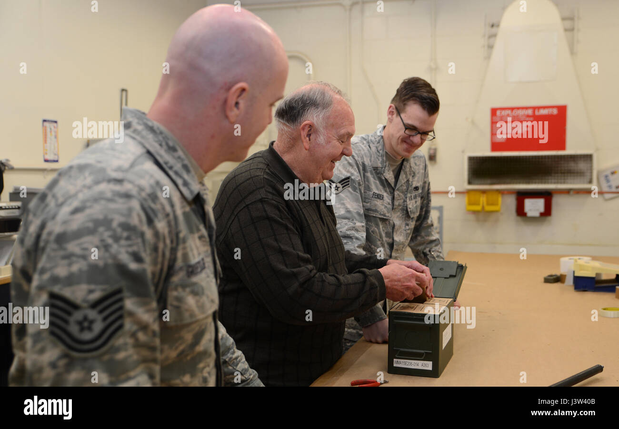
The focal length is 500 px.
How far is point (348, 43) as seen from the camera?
14.3 ft

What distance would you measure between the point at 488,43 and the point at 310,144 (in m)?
3.18

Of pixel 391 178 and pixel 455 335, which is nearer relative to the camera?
pixel 455 335

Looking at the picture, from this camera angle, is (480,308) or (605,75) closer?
(480,308)

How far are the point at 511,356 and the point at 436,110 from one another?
3.67ft

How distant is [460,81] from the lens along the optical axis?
4.13 m

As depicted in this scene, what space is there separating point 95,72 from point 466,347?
3.04 metres

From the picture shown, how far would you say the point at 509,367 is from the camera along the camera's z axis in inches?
56.1

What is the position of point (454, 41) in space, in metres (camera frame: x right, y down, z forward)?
(1.19, -1.43, 4.12)

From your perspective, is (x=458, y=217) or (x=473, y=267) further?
(x=458, y=217)

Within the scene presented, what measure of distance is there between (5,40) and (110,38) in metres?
0.88

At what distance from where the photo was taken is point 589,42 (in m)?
3.87

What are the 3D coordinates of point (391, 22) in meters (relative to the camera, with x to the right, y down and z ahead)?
(0.69, -1.64, 4.26)

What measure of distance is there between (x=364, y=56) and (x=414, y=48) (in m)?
0.42

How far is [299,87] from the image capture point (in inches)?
61.3

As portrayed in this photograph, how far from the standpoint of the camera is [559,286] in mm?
2506

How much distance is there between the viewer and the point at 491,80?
4012 millimetres

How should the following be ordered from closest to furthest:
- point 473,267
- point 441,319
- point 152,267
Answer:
point 152,267 → point 441,319 → point 473,267

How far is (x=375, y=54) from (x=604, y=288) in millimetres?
2719

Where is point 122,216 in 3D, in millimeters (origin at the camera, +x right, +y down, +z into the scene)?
(-228, 2, 609)

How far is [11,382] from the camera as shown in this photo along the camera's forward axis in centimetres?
71

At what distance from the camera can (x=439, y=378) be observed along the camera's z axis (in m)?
1.34

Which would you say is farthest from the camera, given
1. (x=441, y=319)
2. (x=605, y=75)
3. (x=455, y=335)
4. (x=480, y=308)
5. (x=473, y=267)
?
(x=605, y=75)
